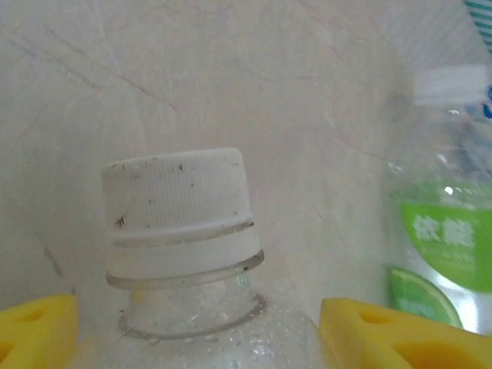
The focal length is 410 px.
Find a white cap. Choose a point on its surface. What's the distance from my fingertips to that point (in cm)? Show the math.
Where the fingertips would meet: at (202, 317), depth ≈ 9.3 cm
White cap: at (178, 211), depth ≈ 7.8 cm
Ahead = object depth − fingertip depth = 7.8 − 9.3 = -1.5 cm
Right of the fingertips ≈ -0.5 cm
Down from the fingertips ≈ -2.6 cm
Total distance = √(ahead² + right² + down²) = √((-1.5)² + (-0.5)² + (-2.6)²) = 3.0 cm
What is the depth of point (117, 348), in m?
0.08
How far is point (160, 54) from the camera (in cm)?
13.3
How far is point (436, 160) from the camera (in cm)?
20.3
